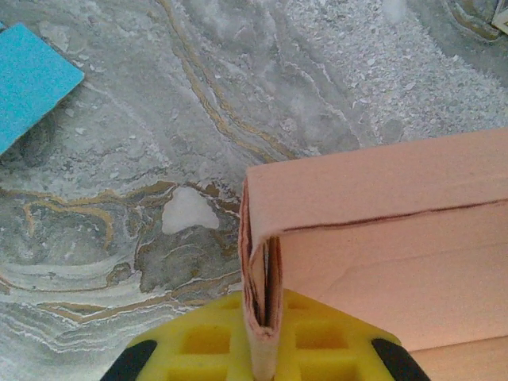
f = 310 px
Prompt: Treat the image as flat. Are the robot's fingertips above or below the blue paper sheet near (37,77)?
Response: below

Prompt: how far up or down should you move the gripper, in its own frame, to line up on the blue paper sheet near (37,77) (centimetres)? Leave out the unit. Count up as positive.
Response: 6.2

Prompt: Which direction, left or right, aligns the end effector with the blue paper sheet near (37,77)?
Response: left

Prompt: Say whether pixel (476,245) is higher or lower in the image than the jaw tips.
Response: higher

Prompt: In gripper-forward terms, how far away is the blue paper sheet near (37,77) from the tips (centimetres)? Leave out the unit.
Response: 3.4

